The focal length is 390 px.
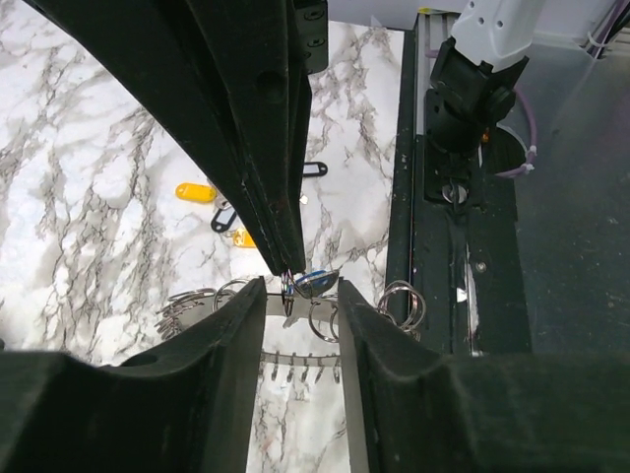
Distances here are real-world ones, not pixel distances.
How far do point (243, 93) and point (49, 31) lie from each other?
2.256 feet

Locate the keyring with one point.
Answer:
[322,321]

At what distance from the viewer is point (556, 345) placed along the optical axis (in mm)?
389

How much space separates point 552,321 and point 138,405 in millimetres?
449

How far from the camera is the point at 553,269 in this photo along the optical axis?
433 millimetres

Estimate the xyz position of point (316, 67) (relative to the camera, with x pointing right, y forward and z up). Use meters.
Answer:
(0.000, 0.153, 0.069)

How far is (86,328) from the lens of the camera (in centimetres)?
37.0

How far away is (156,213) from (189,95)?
0.373 meters

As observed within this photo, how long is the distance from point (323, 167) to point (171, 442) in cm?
44.2

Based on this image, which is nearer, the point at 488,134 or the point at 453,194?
the point at 453,194

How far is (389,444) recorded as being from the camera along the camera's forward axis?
0.061 m

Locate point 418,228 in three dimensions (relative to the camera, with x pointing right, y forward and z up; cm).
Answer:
(11.9, 45.3, 1.5)

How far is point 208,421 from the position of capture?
0.248 feet

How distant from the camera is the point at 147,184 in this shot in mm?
457

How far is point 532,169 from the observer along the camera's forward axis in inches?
19.82

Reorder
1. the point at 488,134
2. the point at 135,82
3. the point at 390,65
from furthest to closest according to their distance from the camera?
the point at 390,65 > the point at 488,134 > the point at 135,82

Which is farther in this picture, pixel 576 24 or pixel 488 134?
pixel 576 24

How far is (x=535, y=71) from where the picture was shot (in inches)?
23.90
